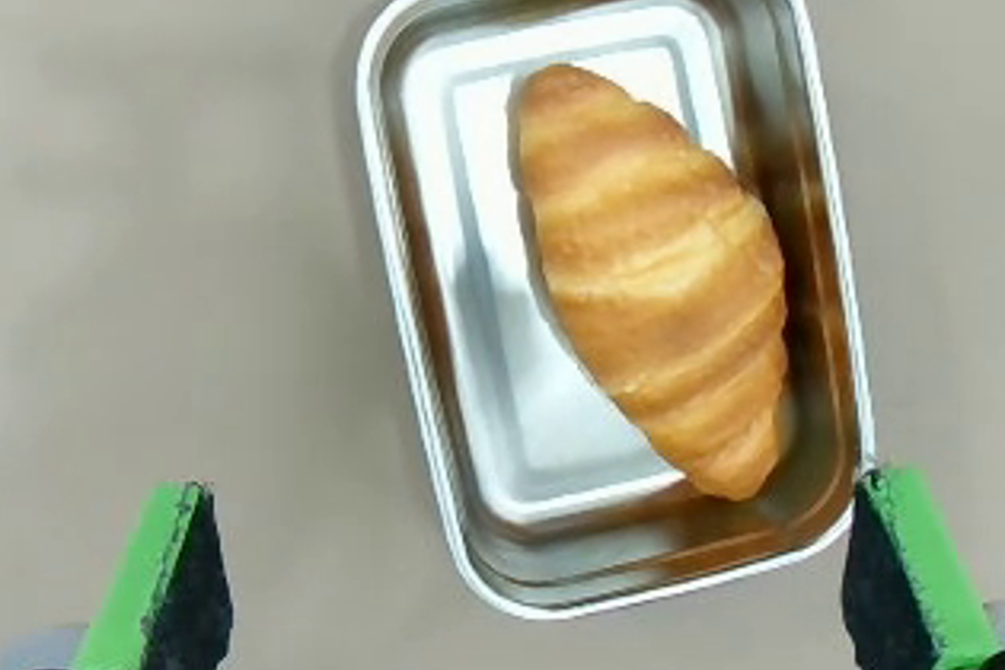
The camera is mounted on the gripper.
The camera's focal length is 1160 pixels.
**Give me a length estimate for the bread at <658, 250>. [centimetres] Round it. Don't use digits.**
Thirteen centimetres.

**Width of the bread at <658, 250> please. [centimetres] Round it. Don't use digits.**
Seven centimetres.

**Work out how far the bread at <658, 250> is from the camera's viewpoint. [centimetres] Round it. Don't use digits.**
Thirty-two centimetres.

